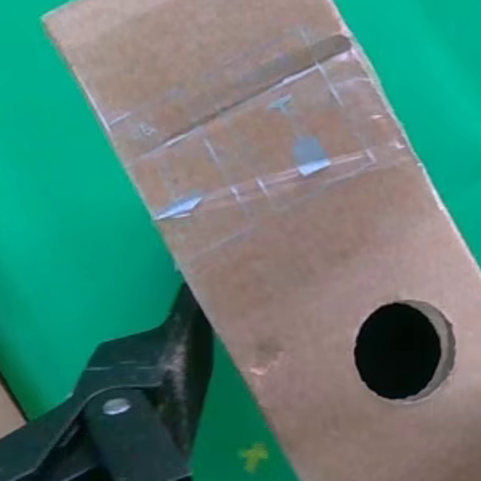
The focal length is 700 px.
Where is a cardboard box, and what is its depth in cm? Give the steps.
Position in the image: (210, 50)
Opposite edges: (230, 350), (455, 227)
Apparent size = sqrt((455 - 230)^2 + (350 - 227)^2) = 256 px
Actual size: about 5.1 cm
Depth = focal length * actual size / apparent size = 700 * 5.1 / 256 = 13.9 cm
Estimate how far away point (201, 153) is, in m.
0.136
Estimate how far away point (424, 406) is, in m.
0.139
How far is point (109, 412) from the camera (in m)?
0.113
